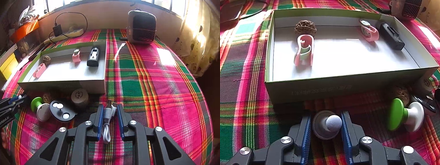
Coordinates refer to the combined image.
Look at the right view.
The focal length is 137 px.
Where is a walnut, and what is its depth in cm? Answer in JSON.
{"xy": [305, 28], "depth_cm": 18.2}
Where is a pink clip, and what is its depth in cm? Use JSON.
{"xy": [369, 31], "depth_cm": 21.1}
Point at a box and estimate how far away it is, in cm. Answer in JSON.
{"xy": [347, 88], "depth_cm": 13.8}
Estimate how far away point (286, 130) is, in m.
0.117
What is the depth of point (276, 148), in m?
0.070
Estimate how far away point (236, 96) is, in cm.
13.0
